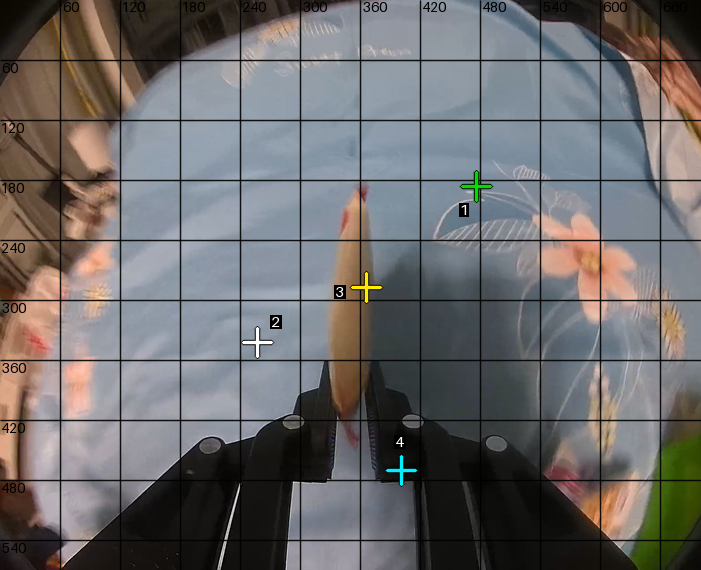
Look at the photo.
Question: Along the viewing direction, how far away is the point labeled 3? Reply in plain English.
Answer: The depth is 0.103 metres.

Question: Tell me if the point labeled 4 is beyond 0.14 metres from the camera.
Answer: no

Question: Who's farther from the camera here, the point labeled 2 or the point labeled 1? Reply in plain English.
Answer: The point labeled 1, by depth.

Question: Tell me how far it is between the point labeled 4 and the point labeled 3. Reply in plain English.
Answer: Somewhere around 0.065 metres.

